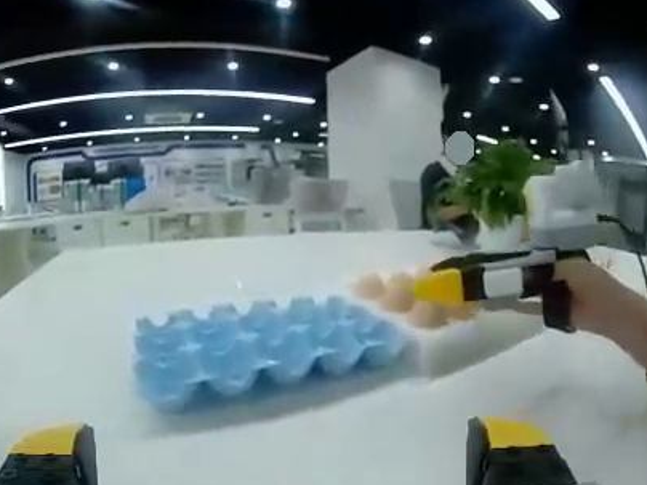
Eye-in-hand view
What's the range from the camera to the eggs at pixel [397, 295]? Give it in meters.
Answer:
0.372m
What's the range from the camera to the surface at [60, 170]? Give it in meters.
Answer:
4.421m
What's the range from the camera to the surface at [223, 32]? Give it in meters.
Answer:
3.226m
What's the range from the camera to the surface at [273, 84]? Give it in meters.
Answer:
4.866m
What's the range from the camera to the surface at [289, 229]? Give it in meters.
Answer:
2.978m
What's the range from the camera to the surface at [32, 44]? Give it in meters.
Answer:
2.188m
